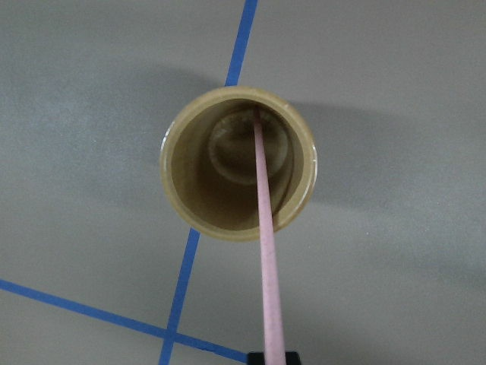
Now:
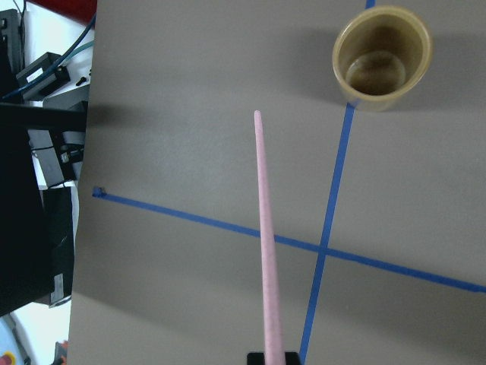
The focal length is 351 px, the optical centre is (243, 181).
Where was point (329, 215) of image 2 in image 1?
[181, 290]
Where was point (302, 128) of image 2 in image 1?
[148, 169]
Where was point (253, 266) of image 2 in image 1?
[75, 352]
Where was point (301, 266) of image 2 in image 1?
[140, 354]
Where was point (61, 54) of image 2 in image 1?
out of view
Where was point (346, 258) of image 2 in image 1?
[200, 346]
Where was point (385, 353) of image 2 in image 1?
out of view
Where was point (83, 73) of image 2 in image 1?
out of view
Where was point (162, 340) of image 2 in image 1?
out of view
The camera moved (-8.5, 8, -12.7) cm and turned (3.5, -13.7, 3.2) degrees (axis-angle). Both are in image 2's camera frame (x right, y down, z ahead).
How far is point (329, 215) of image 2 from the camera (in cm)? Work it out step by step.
Match in image 1: (181, 290)
Lens distortion: small
Corrected for the turn = (181, 290) rotated by (-3.5, 13.7, -3.2) degrees = (272, 314)
Disparity in y = 314 − 215 = 99 px
Pixels from centre = 314 − 181 = 133 px
Depth = (focal length × move down − pixels from centre × move ahead) ÷ disparity = (351 × 8 − 133 × (-12.7)) ÷ 99 = (2808 − (-1689.1)) ÷ 99 = 4497.1 ÷ 99 = 45.4 cm
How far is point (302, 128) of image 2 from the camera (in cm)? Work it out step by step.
Match in image 1: (148, 169)
Lens distortion: small
Corrected for the turn = (148, 169) rotated by (-3.5, 13.7, -3.2) degrees = (234, 193)
Disparity in x = 234 − 302 = -68 px
Pixels from centre = 234 − 243 = -9 px
Depth = (focal length × move right − pixels from centre × move ahead) ÷ disparity = (351 × (-8.5) − (-9) × (-12.7)) ÷ (-68) = (-2983.5 − 114.3) ÷ (-68) = -3097.8 ÷ (-68) = 45.6 cm
